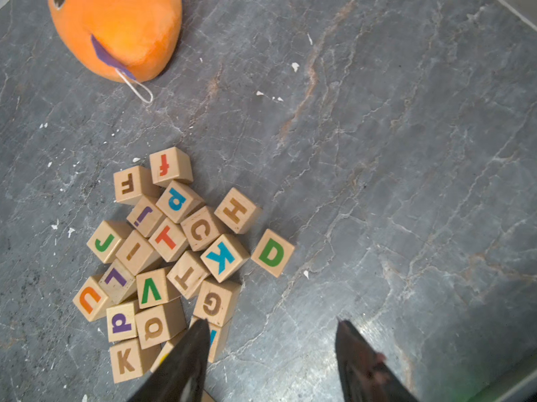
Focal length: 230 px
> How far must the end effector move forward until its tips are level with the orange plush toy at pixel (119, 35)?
0.174 m
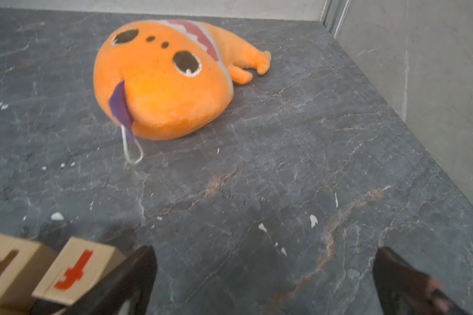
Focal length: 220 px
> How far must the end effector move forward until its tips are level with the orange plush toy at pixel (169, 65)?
0.112 m
